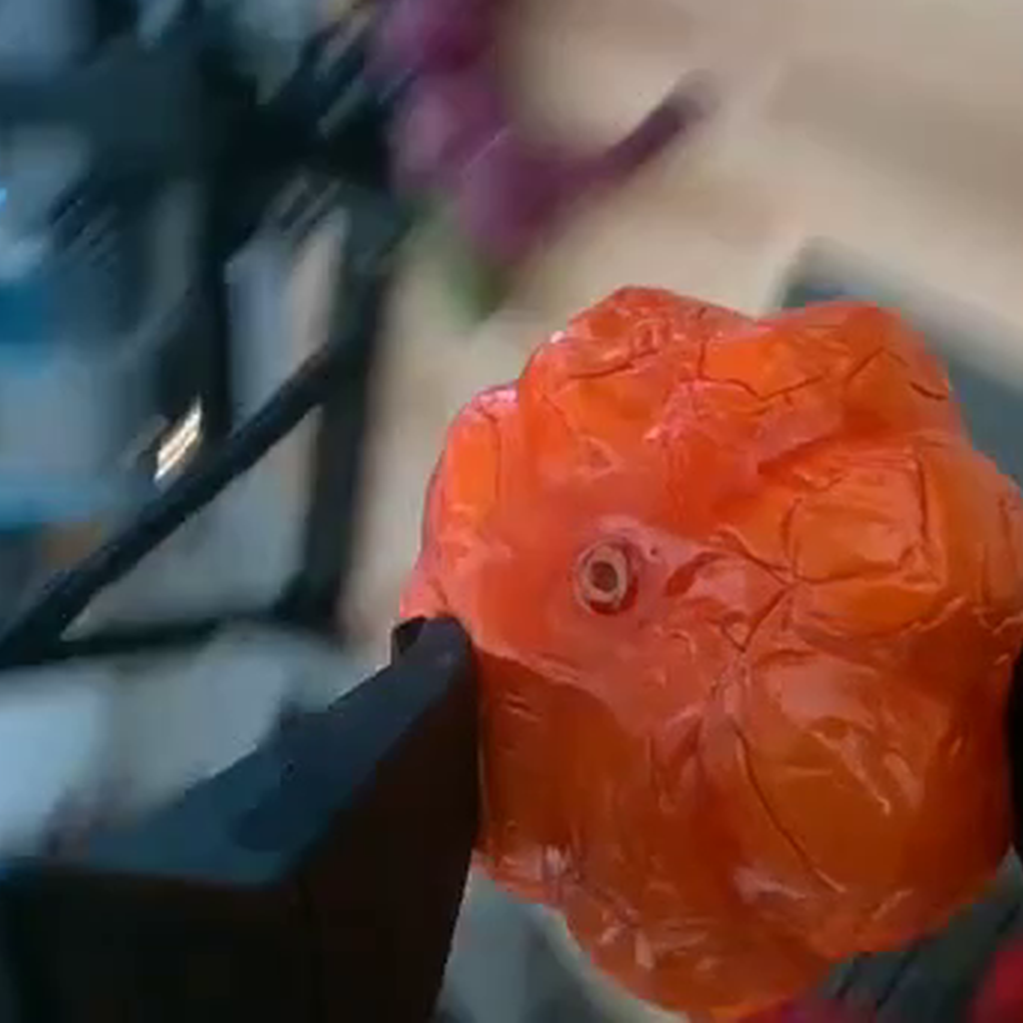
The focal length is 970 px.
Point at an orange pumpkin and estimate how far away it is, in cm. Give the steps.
Location: (738, 559)
Edge pixels: (586, 312), (881, 947)
Size in the image = √((881 - 586)² + (947 - 312)²) = 700 px
Actual size ≈ 7.1 cm
Distance = focal length · actual size / size in the image = 970 · 7.1 / 700 = 9.8 cm
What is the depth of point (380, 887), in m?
0.07
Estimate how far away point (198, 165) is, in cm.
56.8
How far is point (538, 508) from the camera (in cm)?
9.9
